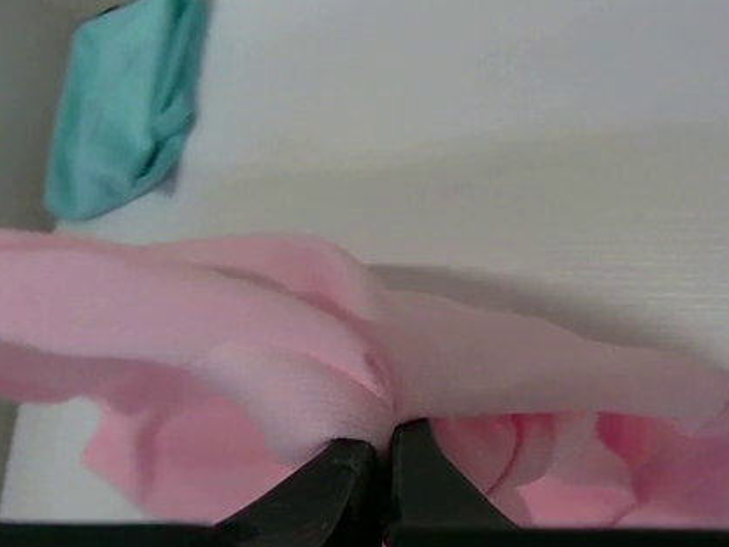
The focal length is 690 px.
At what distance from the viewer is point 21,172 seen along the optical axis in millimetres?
833

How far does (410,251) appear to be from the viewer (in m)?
0.437

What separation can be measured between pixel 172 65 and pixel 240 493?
39.2 cm

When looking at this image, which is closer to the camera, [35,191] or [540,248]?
[540,248]

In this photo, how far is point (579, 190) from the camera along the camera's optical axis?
14.43 inches

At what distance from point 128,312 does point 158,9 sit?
55.7 centimetres

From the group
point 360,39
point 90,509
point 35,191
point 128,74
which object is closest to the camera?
point 360,39

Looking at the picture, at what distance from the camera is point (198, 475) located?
1.683 feet

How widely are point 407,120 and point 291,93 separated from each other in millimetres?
132

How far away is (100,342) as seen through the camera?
182mm

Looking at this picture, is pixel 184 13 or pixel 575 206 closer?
pixel 575 206

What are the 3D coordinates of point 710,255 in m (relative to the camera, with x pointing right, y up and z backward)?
(0.163, 0.009, -0.312)

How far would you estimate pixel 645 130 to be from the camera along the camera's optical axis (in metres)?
0.349

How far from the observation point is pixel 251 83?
1.975 ft

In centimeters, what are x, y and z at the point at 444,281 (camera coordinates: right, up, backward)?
(4.8, -0.5, -41.3)

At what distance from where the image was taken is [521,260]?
14.98 inches

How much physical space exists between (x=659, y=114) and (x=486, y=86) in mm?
117

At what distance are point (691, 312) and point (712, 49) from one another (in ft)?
0.438

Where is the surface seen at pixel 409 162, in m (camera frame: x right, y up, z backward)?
(0.030, 0.073, -0.457)

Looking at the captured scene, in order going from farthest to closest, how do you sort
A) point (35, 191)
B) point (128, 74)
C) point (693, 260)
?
1. point (35, 191)
2. point (128, 74)
3. point (693, 260)

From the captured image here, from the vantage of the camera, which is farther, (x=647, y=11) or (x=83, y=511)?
(x=83, y=511)

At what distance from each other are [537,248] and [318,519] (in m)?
0.317

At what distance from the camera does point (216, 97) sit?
634 millimetres
